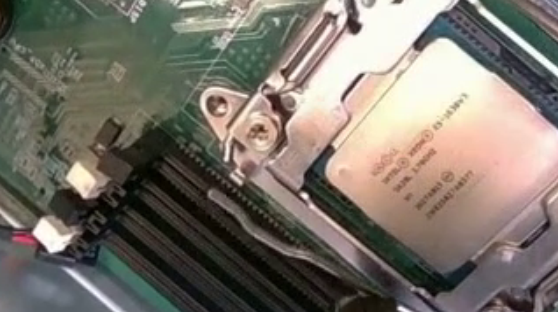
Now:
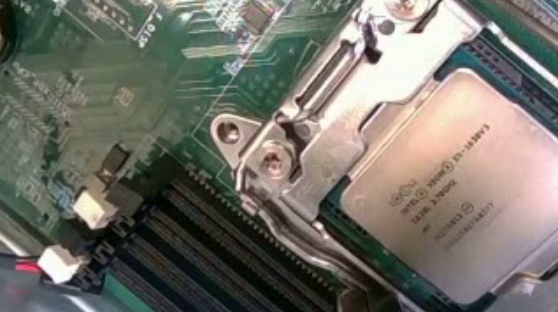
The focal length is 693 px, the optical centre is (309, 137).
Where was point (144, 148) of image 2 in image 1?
[136, 121]
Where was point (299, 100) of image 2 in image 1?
[284, 72]
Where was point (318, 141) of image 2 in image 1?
[303, 111]
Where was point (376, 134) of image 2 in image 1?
[358, 104]
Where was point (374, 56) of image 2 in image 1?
[356, 28]
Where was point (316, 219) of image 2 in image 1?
[302, 189]
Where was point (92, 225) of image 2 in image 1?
[84, 195]
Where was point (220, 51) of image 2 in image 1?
[208, 25]
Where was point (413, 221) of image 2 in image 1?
[395, 190]
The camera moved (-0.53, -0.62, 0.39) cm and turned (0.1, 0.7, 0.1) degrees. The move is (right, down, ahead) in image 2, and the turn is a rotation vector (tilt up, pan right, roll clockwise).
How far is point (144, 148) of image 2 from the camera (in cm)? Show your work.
Same point in image 1: (136, 121)
Lens distortion: small
With the camera's turn undone = (136, 121) rotated by (-0.1, -0.7, -0.1) degrees = (127, 122)
Parallax in y = 122 - 148 = -26 px
Pixels from centre = 122 - 137 = -15 px
Depth = (focal length * move down - pixels from centre * move ahead) / parallax = (693 * (-0.62) - (-15) * 0.39) / (-26) = (-429.66 - (-5.85)) / (-26) = -423.81 / (-26) = 16.3 cm
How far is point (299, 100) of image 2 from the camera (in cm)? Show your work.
Same point in image 1: (284, 72)
Lens distortion: small
With the camera's turn undone = (284, 72) rotated by (-0.1, -0.7, -0.1) degrees = (275, 73)
Parallax in y = 73 - 100 = -27 px
Pixels from centre = 73 - 137 = -64 px
Depth = (focal length * move down - pixels from centre * move ahead) / parallax = (693 * (-0.62) - (-64) * 0.39) / (-27) = (-429.66 - (-24.96)) / (-27) = -404.7 / (-27) = 15.0 cm
